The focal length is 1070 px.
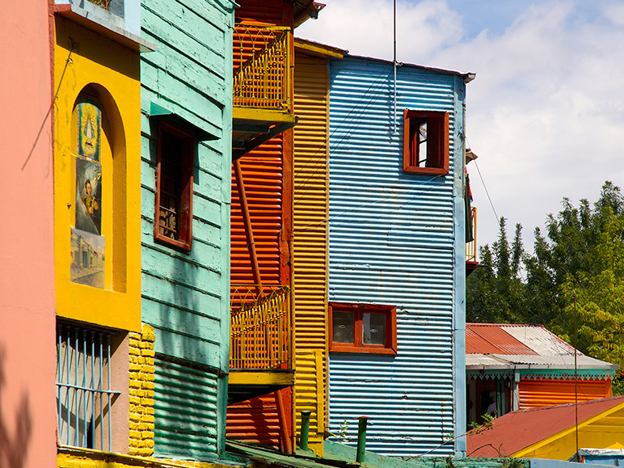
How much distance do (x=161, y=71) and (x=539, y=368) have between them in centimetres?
2330

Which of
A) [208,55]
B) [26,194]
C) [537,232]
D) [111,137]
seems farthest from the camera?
[537,232]

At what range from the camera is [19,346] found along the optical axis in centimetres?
870

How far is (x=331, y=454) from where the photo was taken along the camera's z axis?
1890cm

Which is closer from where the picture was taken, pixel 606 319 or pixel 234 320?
pixel 234 320

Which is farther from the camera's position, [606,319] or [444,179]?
[606,319]

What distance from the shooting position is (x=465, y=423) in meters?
22.1

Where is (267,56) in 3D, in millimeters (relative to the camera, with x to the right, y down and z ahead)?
(-646, -2613, 15800)

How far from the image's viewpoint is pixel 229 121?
13610 millimetres

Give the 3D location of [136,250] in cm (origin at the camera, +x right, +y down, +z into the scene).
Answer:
(-180, 17, 1106)

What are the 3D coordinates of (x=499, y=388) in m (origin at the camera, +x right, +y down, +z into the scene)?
(5.99, 4.94, 34.14)

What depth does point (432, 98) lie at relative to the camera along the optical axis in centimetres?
2294

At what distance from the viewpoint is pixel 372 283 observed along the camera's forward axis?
72.7ft

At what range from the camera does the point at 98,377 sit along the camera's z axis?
10622 mm

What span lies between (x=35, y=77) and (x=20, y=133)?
608 mm

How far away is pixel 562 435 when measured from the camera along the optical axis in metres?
24.6

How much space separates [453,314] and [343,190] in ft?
11.4

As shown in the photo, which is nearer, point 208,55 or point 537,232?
point 208,55

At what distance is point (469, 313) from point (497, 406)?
25.8m

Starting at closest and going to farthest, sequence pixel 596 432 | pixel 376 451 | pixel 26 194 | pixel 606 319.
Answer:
1. pixel 26 194
2. pixel 376 451
3. pixel 596 432
4. pixel 606 319

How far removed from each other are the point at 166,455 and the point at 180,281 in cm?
192

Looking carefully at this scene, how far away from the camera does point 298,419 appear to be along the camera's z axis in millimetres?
17877

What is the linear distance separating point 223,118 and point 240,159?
4.38 meters
